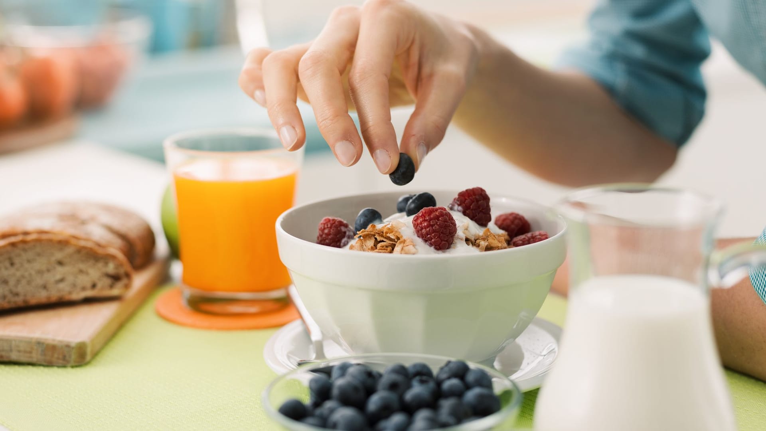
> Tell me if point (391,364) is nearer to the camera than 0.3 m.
Nope.
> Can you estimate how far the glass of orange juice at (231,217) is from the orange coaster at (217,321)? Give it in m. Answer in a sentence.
The glass of orange juice at (231,217) lies at a distance from the orange coaster at (217,321) of about 0.069 m.
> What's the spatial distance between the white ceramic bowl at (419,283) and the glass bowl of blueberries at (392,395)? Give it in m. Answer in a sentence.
The distance of the white ceramic bowl at (419,283) from the glass bowl of blueberries at (392,395) is about 0.081 m.
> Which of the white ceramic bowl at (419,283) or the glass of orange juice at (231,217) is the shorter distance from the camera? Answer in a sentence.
Depth-wise, of the white ceramic bowl at (419,283) and the glass of orange juice at (231,217), the nearer is the white ceramic bowl.
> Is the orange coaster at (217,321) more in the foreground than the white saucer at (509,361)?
Nope.
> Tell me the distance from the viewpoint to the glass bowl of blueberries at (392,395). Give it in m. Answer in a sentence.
The image puts the glass bowl of blueberries at (392,395) at a depth of 0.512 m.
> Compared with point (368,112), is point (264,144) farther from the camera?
Yep.
